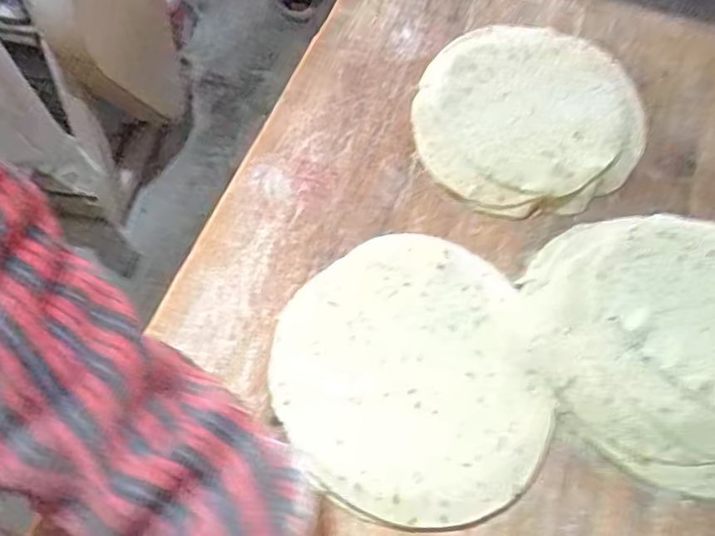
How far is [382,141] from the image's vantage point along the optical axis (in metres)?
0.478

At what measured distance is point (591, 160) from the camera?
0.445 metres

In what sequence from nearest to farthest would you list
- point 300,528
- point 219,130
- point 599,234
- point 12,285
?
point 12,285 → point 300,528 → point 599,234 → point 219,130

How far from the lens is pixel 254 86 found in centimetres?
172.2

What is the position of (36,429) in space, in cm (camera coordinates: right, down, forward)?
(-11.7, 5.9, 23.9)

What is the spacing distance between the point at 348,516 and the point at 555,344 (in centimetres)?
15.4

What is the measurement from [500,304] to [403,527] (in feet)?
0.466

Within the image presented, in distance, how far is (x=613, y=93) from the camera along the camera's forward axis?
48.0 cm

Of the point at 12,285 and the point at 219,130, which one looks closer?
the point at 12,285

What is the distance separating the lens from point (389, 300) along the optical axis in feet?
1.313

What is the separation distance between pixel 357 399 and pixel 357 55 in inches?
11.28

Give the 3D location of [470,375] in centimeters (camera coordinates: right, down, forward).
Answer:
(6.5, 6.2, 37.5)

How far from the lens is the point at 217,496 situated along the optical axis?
0.795 feet

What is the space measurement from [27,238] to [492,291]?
25.9 cm

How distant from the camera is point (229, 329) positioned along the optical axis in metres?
0.397

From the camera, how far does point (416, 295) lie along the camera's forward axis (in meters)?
0.402

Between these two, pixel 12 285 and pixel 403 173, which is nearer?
pixel 12 285

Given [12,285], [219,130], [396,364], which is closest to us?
[12,285]

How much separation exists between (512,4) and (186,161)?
44.49 inches

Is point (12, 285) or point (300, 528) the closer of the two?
point (12, 285)

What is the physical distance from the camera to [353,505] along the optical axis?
34.5cm

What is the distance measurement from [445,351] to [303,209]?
0.140 m

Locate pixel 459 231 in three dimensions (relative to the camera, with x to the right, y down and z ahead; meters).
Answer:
(0.069, -0.024, 0.439)
